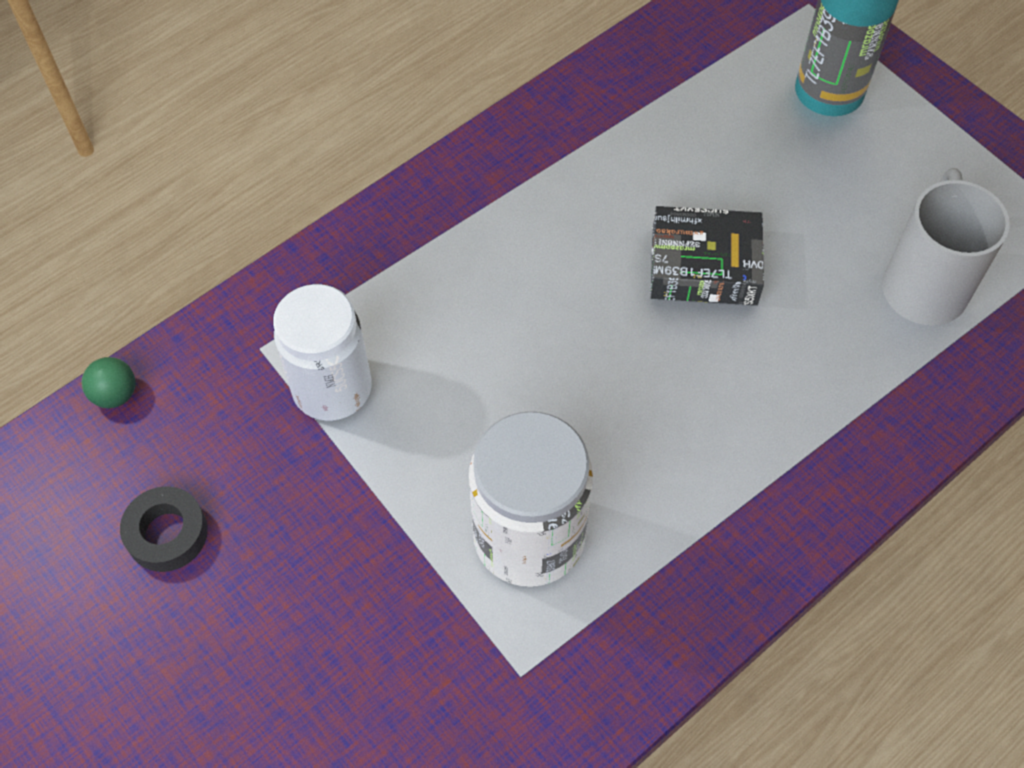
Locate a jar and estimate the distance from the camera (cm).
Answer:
(322,352), 90.0 cm

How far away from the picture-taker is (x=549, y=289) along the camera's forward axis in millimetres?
1048

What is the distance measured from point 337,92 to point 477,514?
1.62m

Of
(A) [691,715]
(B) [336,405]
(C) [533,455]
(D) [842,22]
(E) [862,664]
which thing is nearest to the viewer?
(C) [533,455]

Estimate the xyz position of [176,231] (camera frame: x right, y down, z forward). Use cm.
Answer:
(-57.0, -25.9, 218.0)

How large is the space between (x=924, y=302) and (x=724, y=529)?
0.807 ft

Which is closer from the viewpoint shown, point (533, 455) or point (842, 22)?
point (533, 455)

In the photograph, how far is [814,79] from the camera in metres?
1.11

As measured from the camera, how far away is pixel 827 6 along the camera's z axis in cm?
104.4

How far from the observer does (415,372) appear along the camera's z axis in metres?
1.01

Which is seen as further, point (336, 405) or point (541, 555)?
point (336, 405)

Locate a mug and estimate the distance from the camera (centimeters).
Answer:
(936,270), 96.9 centimeters

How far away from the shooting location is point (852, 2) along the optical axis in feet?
3.36

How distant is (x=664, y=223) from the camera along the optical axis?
104.1cm

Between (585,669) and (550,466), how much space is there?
163mm

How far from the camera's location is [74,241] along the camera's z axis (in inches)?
85.45

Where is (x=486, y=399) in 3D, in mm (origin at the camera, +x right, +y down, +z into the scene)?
(-20, 12, 998)

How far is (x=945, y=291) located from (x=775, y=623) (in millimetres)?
292

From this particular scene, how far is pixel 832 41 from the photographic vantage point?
1.06 m
